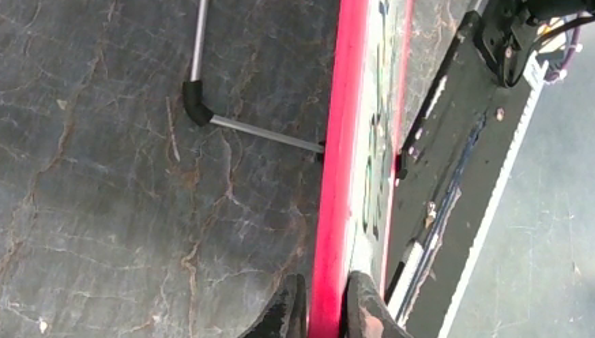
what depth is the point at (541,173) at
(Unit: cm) Roughly 59.1 centimetres
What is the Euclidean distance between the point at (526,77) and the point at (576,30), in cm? Roughly 11.0 centimetres
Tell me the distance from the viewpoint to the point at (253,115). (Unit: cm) Roughly 36.3 centimetres
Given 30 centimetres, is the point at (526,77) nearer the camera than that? No
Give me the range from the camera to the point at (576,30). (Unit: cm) Roughly 62.8 centimetres
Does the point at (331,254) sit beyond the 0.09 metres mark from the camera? Yes
